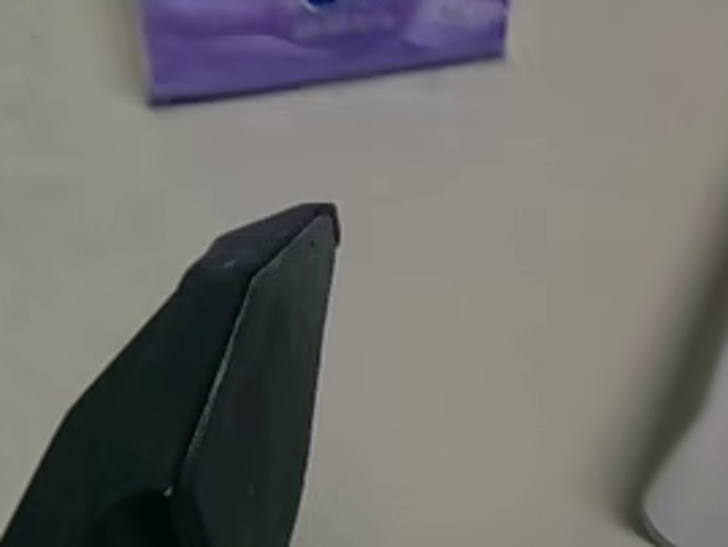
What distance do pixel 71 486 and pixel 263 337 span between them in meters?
0.025

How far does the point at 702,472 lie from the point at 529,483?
0.042 meters

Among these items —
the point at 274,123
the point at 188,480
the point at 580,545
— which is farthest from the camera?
the point at 274,123

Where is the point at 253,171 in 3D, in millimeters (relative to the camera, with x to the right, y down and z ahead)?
(-32, -31, 328)

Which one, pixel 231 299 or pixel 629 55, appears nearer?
pixel 231 299

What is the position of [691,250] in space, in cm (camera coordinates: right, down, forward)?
(9.6, -0.7, 30.3)

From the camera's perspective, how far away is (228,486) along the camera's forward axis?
91mm

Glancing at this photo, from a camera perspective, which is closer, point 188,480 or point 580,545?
point 188,480

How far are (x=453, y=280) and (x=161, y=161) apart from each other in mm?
98

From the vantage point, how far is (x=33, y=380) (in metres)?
0.281

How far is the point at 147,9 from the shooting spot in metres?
0.313

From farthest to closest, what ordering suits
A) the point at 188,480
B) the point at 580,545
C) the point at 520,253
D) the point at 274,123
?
the point at 274,123 > the point at 520,253 > the point at 580,545 > the point at 188,480

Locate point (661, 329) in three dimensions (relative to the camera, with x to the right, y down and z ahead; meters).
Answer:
(0.081, 0.015, 0.285)

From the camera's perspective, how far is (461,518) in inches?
9.91

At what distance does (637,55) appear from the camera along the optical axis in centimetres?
36.3

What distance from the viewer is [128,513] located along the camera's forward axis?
0.270 feet

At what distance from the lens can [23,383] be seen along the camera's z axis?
28.1 cm

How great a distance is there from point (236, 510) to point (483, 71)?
0.284 meters

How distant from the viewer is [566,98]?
349 millimetres

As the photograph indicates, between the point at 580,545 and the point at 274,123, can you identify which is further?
the point at 274,123

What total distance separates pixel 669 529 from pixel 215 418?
181 mm

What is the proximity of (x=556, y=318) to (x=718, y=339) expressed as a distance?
45 mm

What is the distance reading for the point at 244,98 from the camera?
13.77 inches
